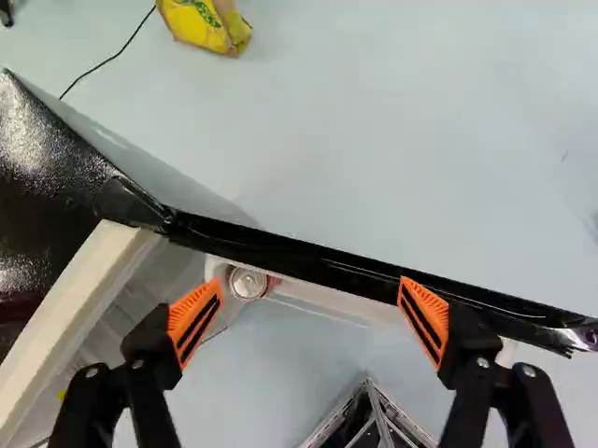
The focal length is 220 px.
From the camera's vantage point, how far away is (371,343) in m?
0.94

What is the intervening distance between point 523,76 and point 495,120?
298 millimetres

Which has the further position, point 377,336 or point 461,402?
point 377,336

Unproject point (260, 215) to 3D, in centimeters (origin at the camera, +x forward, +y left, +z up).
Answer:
(107.8, 23.1, 8.9)

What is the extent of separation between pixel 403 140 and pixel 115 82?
1.66 meters

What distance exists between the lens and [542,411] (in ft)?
0.27

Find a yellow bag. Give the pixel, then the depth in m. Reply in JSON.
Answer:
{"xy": [201, 24], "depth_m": 1.118}

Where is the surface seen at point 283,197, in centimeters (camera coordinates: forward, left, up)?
(107.9, 11.8, 17.4)

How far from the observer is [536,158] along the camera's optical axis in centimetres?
100.3

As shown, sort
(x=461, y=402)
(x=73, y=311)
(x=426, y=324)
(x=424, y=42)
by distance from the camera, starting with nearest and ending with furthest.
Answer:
(x=461, y=402), (x=426, y=324), (x=73, y=311), (x=424, y=42)

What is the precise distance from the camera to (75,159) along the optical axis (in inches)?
11.07

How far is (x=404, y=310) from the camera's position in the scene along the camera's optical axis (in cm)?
17.2

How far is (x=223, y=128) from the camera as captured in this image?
45.69 inches

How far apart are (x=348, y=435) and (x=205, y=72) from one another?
1.83m

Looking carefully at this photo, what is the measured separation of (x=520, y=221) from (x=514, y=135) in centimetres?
41.0

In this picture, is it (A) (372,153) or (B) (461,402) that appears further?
(A) (372,153)

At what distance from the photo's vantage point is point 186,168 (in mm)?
1148

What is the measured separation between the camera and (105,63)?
1.30 meters
